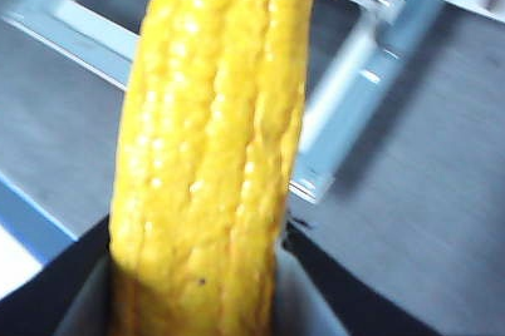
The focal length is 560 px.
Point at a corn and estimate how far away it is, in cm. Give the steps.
Position in the image: (209, 136)
Opposite edges: (117, 145), (291, 166)
Span in pixels = sqrt((291 - 117)^2 + (166 - 145)^2) = 175 px
Physical span: about 3.3 cm
Distance from the camera = focal length * physical span / span in pixels = 560 * 3.3 / 175 = 10.6 cm
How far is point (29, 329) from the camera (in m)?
0.081
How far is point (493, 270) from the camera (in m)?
0.324
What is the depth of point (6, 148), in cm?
46.2
